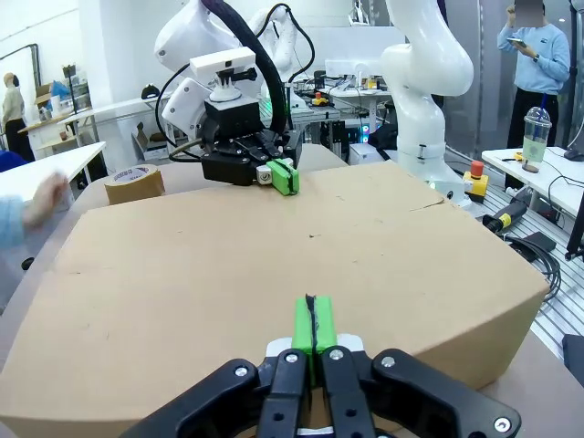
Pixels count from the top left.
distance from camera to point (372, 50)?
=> Around 194.0 cm.
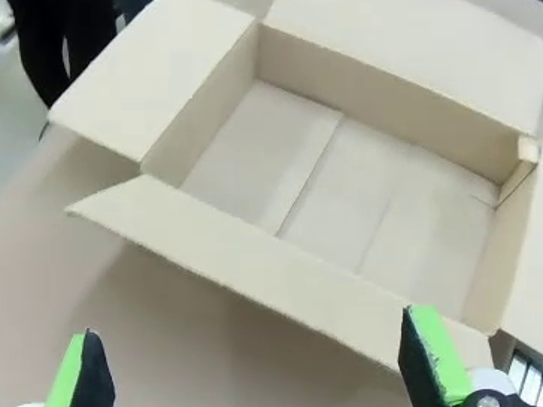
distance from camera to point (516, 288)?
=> Around 45.7 cm.
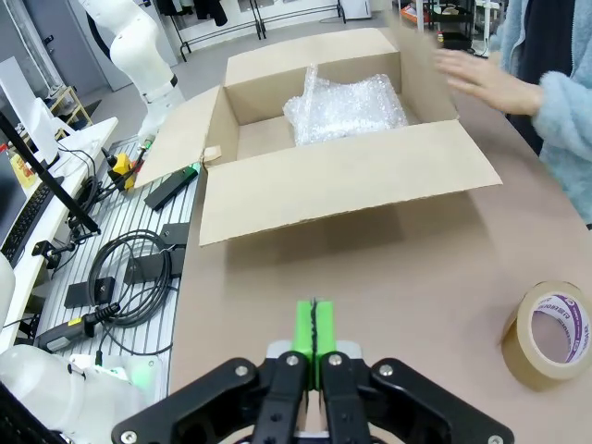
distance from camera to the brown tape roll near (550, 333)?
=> Around 28.6 cm.
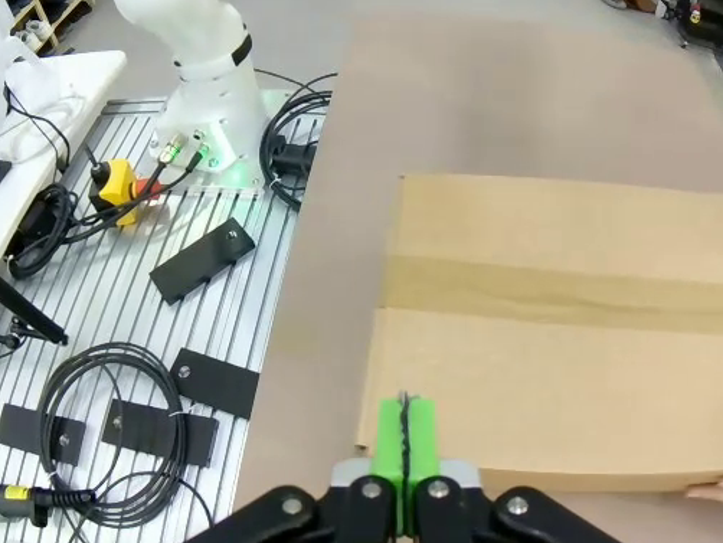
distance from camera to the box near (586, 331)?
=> Around 35.6 cm.
